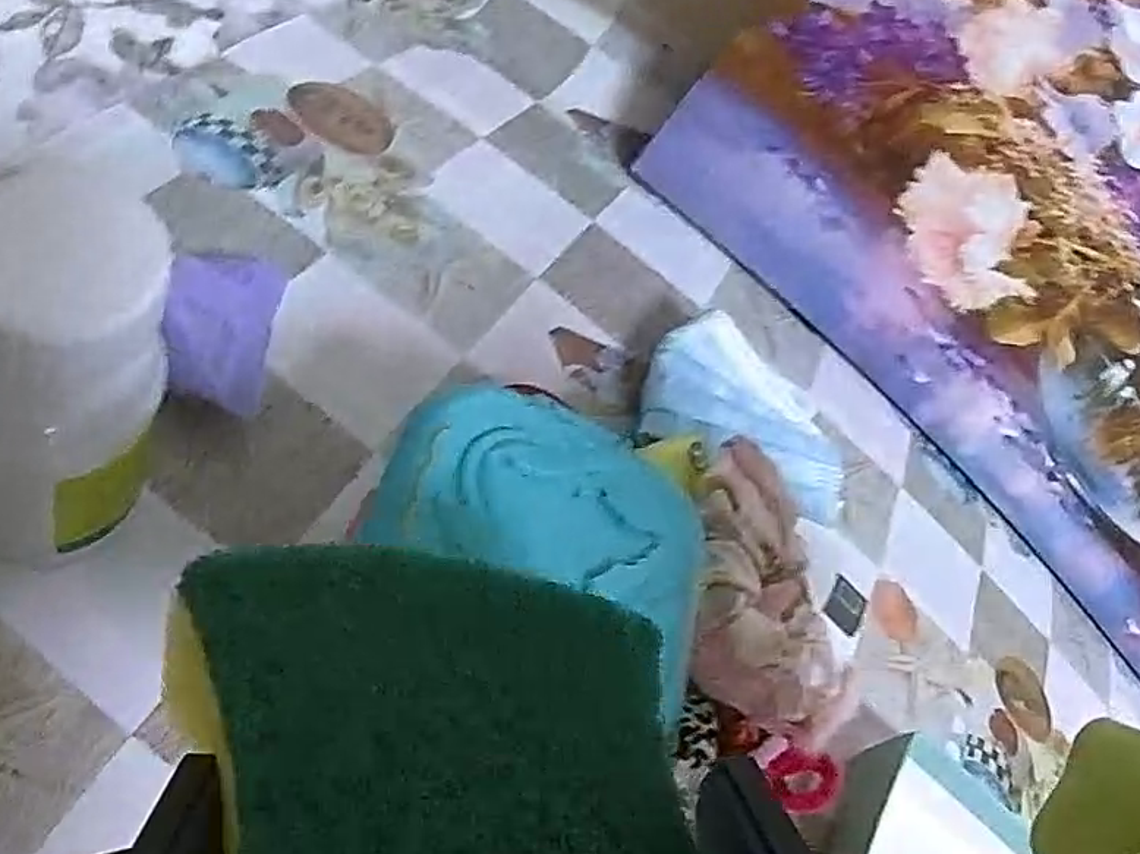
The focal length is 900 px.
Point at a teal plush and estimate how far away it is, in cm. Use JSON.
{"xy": [494, 478], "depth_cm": 20.1}
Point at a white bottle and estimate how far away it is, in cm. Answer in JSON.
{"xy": [46, 365], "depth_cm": 16.3}
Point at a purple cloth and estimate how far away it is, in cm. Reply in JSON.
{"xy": [217, 299], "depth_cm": 26.6}
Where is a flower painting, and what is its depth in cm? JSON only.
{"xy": [1080, 126], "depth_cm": 32.9}
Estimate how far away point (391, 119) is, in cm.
38.4
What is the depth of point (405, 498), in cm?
19.3
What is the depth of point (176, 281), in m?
0.256
